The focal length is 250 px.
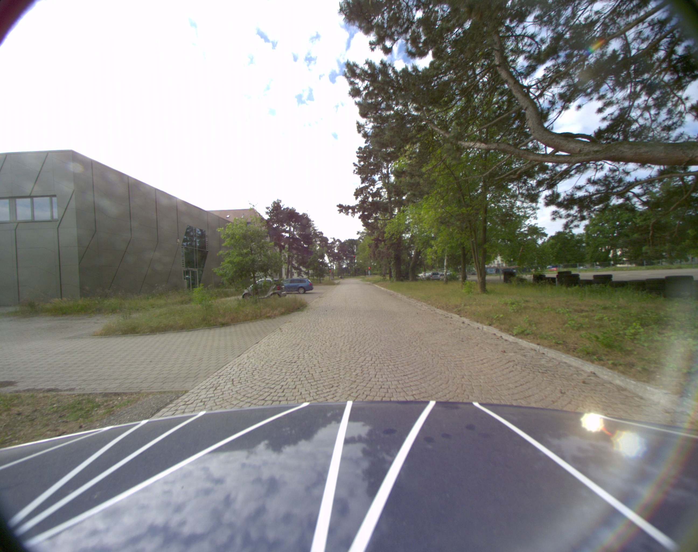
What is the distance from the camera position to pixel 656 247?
315 inches

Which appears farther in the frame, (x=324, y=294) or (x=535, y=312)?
(x=324, y=294)

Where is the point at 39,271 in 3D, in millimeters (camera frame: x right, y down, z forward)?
(-20110, -464, 15887)

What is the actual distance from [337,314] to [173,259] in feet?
73.4

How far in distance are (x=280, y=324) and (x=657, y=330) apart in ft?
32.4

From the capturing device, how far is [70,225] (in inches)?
623

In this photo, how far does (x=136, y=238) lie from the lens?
800 inches

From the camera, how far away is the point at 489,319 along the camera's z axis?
7.27m

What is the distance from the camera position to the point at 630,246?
8.58m

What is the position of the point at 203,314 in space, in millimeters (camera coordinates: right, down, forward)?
(-5276, 1285, 8804)

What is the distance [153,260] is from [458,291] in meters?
25.3

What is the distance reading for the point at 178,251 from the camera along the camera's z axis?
82.4 feet

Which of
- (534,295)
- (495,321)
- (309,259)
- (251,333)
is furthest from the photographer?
(309,259)

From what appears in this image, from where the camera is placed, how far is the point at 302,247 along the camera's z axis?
5262cm

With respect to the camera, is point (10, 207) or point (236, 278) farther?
point (10, 207)

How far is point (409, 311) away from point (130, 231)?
2282 cm

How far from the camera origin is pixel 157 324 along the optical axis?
24.6 feet

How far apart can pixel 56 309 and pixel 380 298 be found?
16.9 meters

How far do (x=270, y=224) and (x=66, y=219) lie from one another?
115 feet

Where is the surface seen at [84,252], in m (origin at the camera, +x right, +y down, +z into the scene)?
(-17.65, -1.73, 16.31)

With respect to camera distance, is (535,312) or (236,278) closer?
(535,312)

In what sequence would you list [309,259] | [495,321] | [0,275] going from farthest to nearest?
[309,259] > [0,275] > [495,321]

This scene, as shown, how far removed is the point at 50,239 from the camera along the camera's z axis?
15.9m
